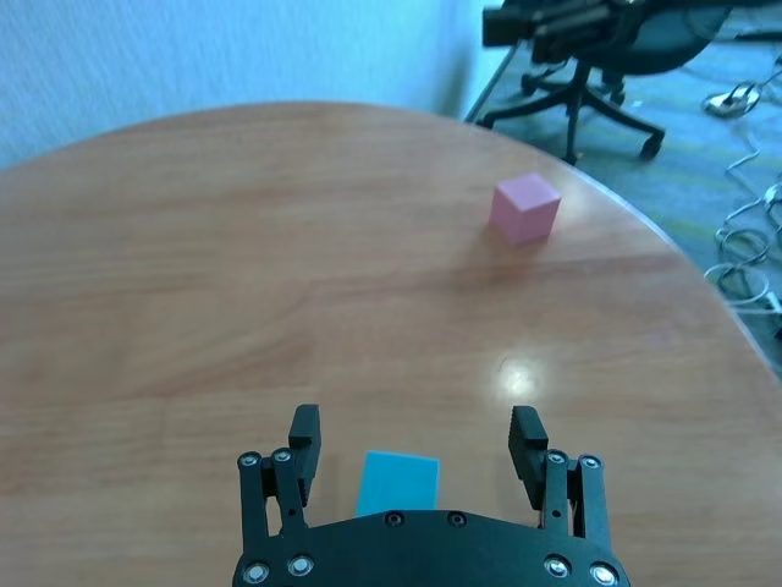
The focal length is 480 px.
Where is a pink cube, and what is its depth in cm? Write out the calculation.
Position in the image: (526, 202)
Edges: (490, 218), (560, 198)
Span in pixels = sqrt((560 - 490)^2 + (218 - 198)^2) = 73 px
Real span ≈ 4.6 cm
Depth = focal length * real span / span in pixels = 480 * 4.6 / 73 = 30.2 cm
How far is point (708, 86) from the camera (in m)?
1.983
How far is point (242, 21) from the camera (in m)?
0.612
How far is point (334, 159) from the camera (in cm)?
38.6
